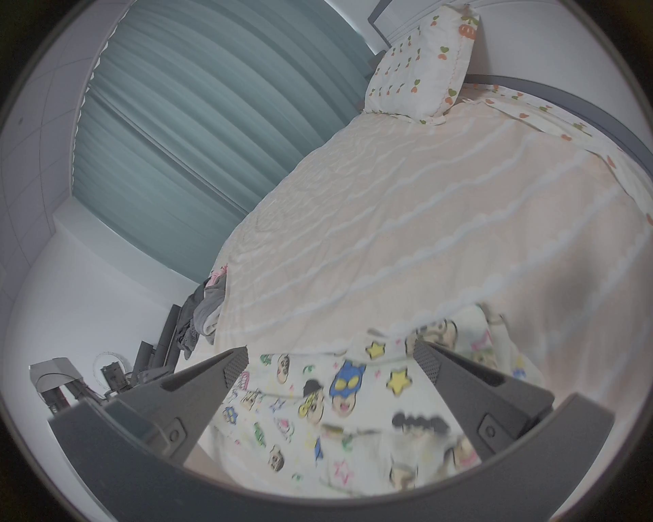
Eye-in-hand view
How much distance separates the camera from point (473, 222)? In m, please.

~0.176m.

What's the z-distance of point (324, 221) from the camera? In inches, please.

~16.6in.

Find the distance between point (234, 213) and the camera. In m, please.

~1.598m.

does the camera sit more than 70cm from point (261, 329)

No.

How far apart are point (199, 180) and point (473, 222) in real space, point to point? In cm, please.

~187.9cm.

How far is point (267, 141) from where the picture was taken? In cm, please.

~117.4cm.

